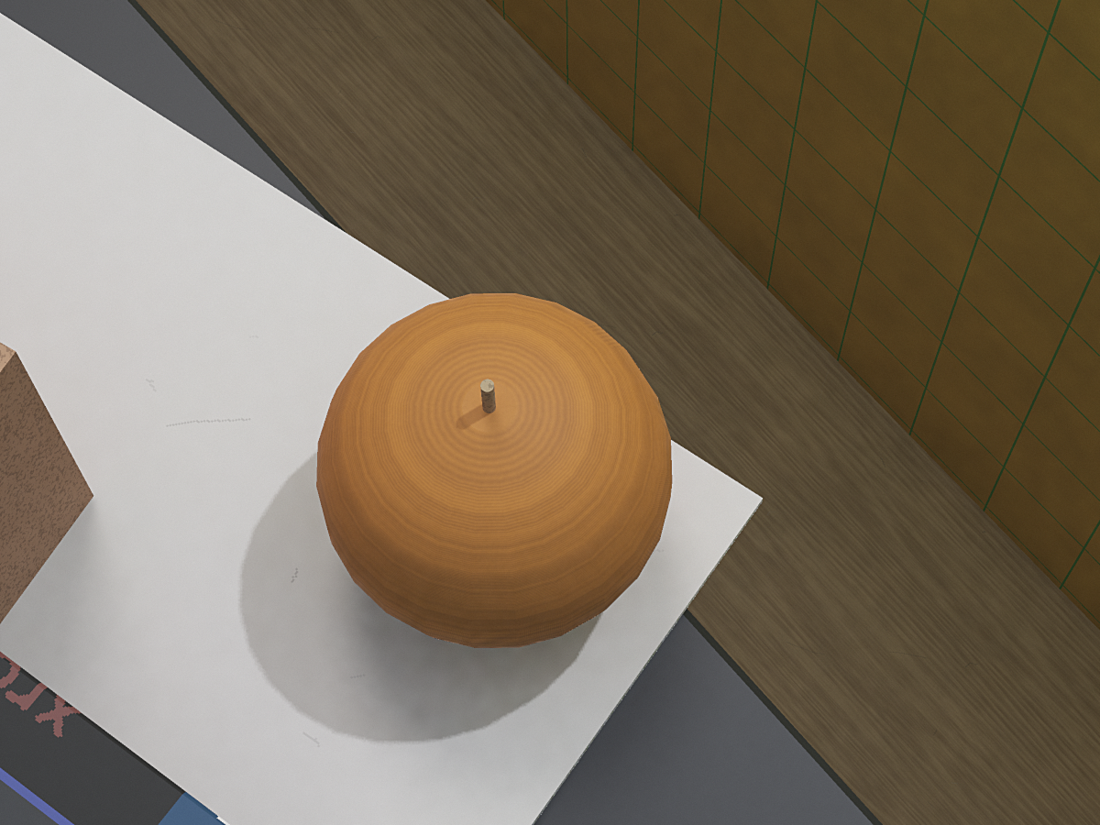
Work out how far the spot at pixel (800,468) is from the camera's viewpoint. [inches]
48.6 inches
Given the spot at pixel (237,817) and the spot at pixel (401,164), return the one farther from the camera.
The spot at pixel (401,164)
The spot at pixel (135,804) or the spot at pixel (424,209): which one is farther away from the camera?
The spot at pixel (424,209)
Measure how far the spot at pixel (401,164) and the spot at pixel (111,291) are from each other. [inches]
31.3 inches
